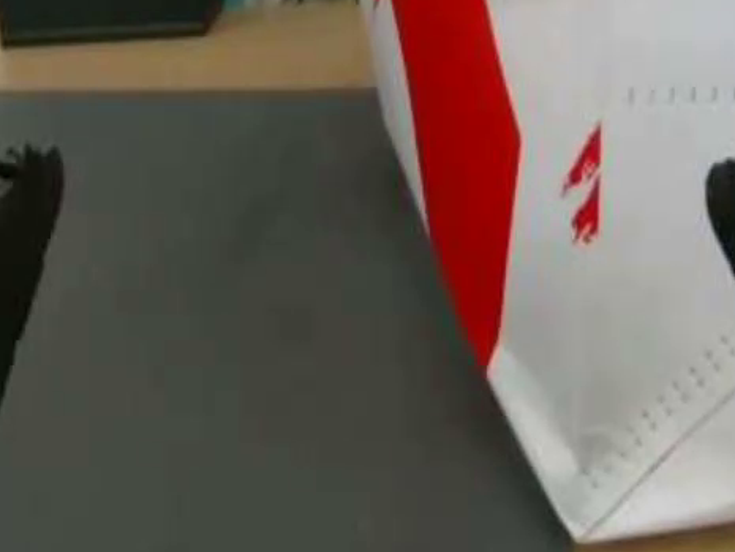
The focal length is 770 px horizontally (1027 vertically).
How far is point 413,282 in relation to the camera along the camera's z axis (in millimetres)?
359

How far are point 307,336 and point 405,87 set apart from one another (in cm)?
11.6

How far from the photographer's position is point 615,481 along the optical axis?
0.228 meters

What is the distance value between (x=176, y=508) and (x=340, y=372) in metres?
0.081

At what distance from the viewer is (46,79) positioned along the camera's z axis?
2.037 feet

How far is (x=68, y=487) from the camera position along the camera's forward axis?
265 mm

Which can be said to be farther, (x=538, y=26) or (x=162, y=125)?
(x=162, y=125)

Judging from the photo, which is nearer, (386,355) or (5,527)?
(5,527)

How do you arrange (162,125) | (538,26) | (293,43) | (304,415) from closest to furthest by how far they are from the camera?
(538,26) → (304,415) → (162,125) → (293,43)

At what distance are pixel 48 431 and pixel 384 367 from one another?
0.130 meters

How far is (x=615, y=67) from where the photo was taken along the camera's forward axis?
0.191 m

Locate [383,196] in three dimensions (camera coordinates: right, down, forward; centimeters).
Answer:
(0.8, -3.4, 43.4)

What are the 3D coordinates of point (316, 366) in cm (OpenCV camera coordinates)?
(-2.1, 2.7, 31.4)

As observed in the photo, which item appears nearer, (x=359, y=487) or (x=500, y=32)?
(x=500, y=32)

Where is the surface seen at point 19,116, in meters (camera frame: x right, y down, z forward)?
(-0.262, -0.090, 0.558)

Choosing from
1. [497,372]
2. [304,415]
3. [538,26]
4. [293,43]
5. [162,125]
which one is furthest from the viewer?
[293,43]

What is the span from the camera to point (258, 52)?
673 mm

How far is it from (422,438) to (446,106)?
95 millimetres

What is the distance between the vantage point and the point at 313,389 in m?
0.304

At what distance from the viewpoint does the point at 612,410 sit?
0.221 metres

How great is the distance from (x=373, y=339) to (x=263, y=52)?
0.395 m

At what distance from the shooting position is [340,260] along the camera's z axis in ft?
1.251
